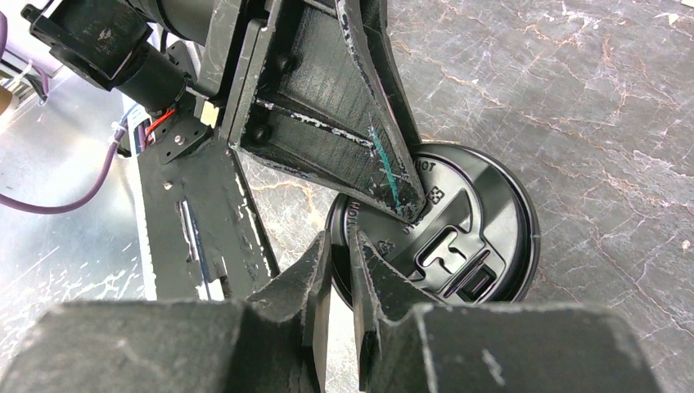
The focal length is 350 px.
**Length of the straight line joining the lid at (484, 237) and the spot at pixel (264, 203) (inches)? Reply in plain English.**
Approximately 8.8 in.

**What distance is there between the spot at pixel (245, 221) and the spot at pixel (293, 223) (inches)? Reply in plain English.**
Looks like 2.0 in.

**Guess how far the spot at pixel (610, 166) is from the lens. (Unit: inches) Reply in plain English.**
Approximately 8.6 in.

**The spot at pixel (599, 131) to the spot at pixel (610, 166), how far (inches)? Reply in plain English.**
I'd say 1.0 in.

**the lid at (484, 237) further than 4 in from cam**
yes

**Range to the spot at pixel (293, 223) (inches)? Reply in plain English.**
Estimated at 11.7 in.

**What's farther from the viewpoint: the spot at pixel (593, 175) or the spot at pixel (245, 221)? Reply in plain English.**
The spot at pixel (245, 221) sits farther back.

